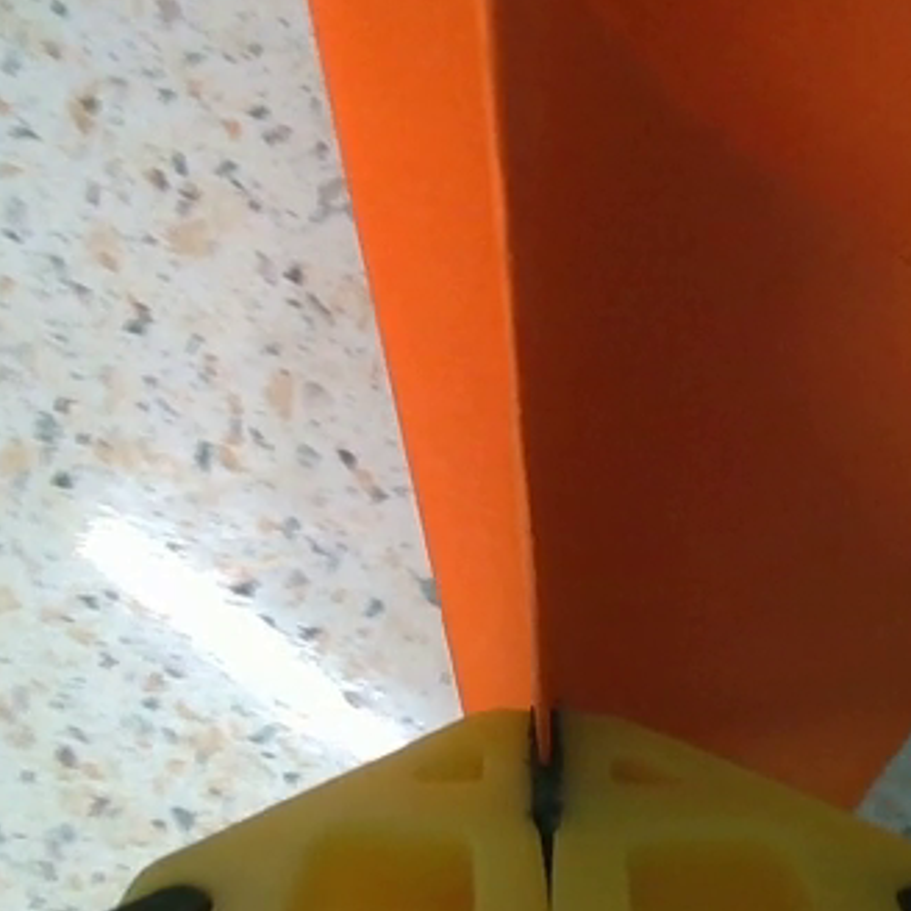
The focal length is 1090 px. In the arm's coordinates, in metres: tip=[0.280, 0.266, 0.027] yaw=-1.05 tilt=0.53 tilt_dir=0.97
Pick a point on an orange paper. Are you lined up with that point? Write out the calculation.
Orange paper: at (837, 76)
Where the gripper would land: (582, 725)
Error right in the picture ≈ 0.024 m
Error up in the picture ≈ 0.060 m
Picture right, in the arm's axes = (cos(yaw), sin(yaw)) = (cos(-1.05), sin(-1.05)) = (0.498, -0.867)
Picture up, in the arm's axes = (-sin(yaw), cos(yaw)) = (0.867, 0.498)
Move = error right · picture right + error up · picture up = 0.024 · (0.498, -0.867) + 0.060 · (0.867, 0.498) = (0.064, 0.009) m
Goal = tip + move = (0.280, 0.266) + (0.064, 0.009) = (0.344, 0.275) m
Length of the move = √(0.064² + 0.009²) = 0.065 m
Lined up (within 0.02 m)? 0.065 ≥ 0.02, so no
